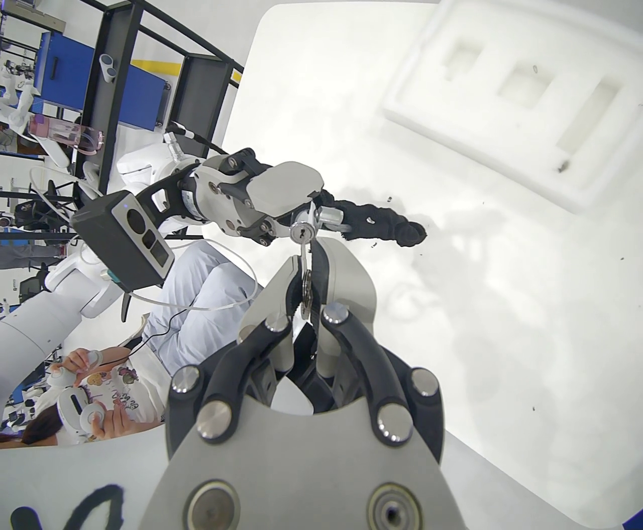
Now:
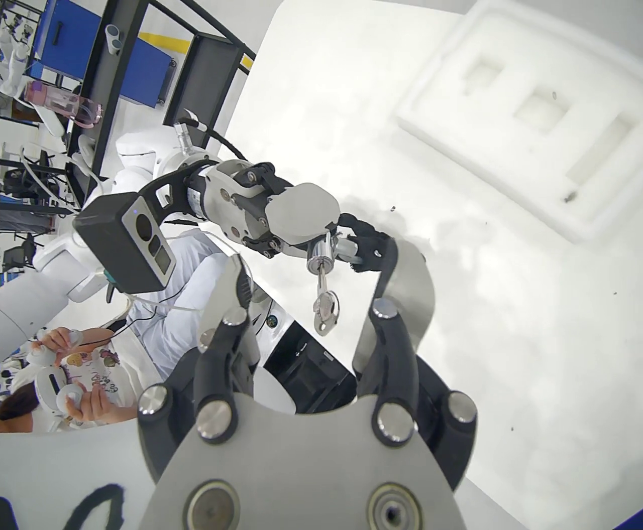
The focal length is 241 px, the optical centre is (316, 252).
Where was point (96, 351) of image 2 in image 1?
[114, 369]
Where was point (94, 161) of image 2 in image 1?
[99, 186]
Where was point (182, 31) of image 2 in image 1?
[173, 54]
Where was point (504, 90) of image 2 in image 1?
[485, 71]
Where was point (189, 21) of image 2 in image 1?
[178, 44]
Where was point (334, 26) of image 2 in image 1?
[315, 31]
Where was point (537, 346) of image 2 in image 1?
[548, 320]
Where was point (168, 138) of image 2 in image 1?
[162, 151]
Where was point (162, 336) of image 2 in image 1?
[177, 349]
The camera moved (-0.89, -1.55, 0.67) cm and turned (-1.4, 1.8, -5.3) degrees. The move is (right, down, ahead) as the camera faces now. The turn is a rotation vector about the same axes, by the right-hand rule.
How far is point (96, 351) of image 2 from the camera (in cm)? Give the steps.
Same point in image 1: (114, 369)
Lens distortion: too large to triangulate
Depth by eye ≈ 71.8 cm
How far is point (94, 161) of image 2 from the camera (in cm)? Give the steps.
Same point in image 1: (99, 186)
Lens distortion: too large to triangulate
Depth by eye ≈ 75.1 cm
